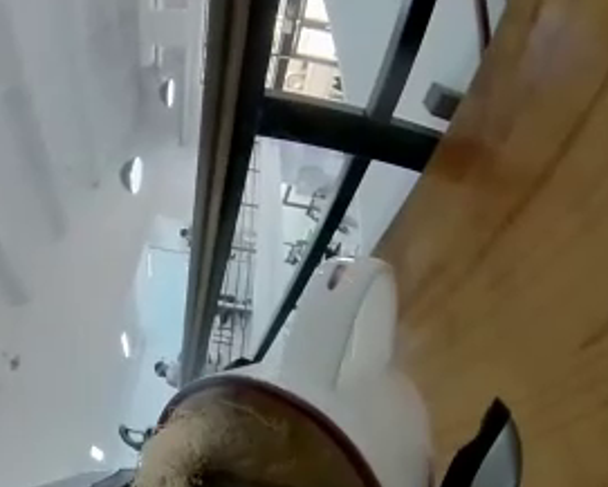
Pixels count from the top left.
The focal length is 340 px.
### depth of pixel column 86, row 1
Reply in plain English.
The depth is 3.41 m.

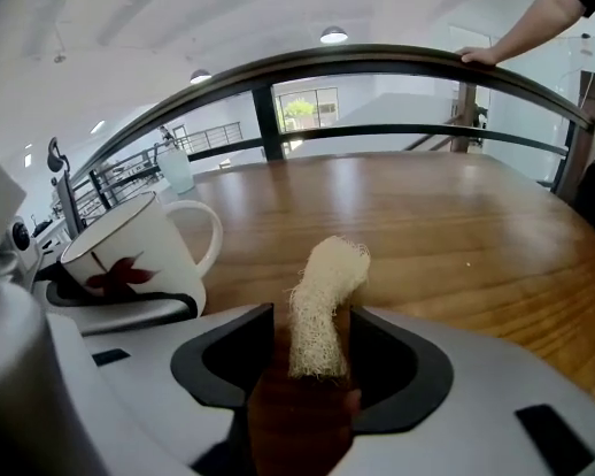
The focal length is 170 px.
### depth of pixel column 398, row 236
Reply in plain English.
The depth is 0.16 m.

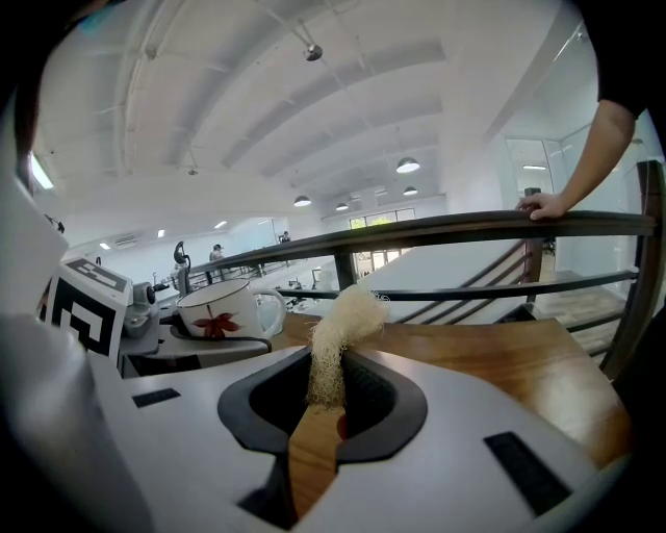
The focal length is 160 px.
### depth of pixel column 382, row 135
Reply in plain English.
The depth is 3.03 m.

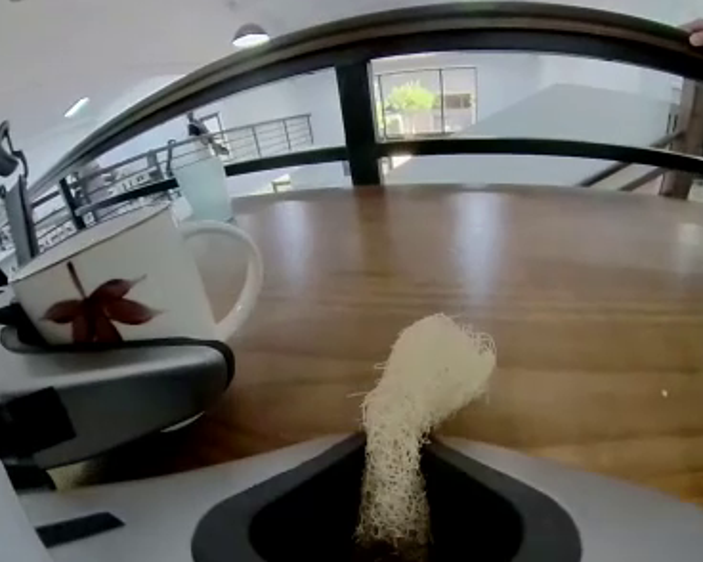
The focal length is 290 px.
### depth of pixel column 541, row 264
Reply in plain English.
The depth is 0.21 m.

